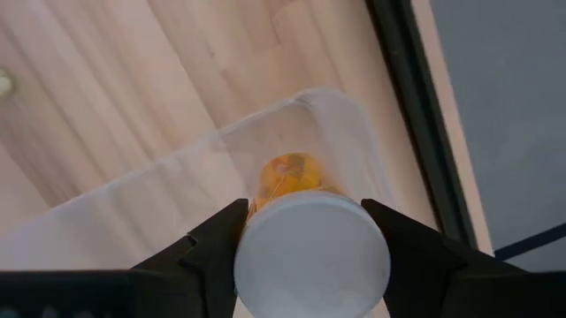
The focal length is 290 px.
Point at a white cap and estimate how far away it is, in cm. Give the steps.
Position in the image: (313, 263)
Opposite edges: (236, 254), (388, 254)
Size in pixels = 388 − 236 = 152 px
Real size ≈ 4.3 cm
Distance from the camera = focal length × real size ÷ size in pixels = 290 × 4.3 ÷ 152 = 8.2 cm
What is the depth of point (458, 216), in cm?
23.2
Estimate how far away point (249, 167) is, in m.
0.226
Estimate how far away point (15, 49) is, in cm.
19.6
